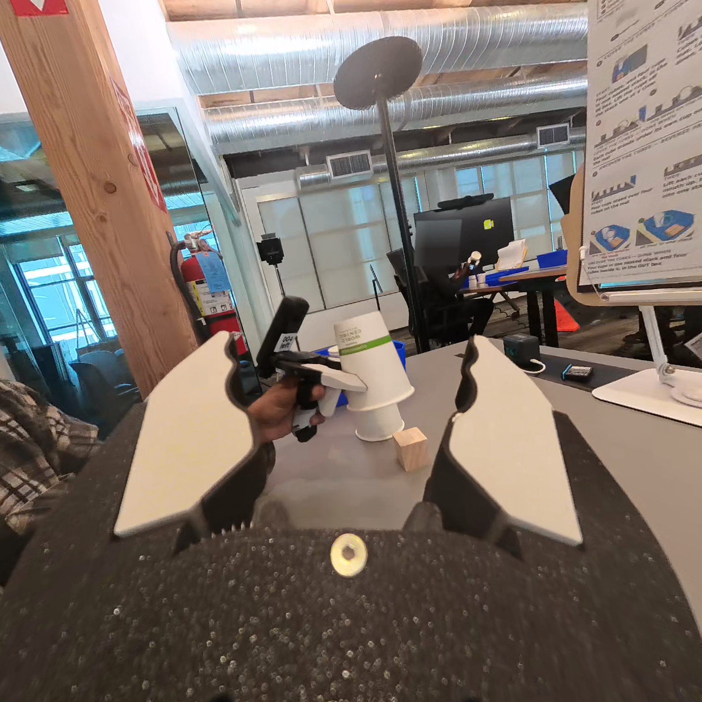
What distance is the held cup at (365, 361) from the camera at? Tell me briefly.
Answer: The held cup at (365, 361) is at a depth of 348 mm.
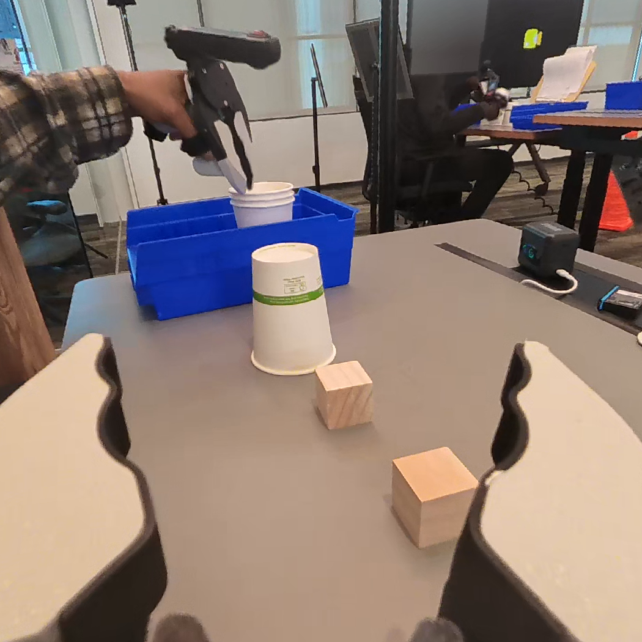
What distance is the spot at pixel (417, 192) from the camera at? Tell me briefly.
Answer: The spot at pixel (417, 192) is at a depth of 2731 mm.
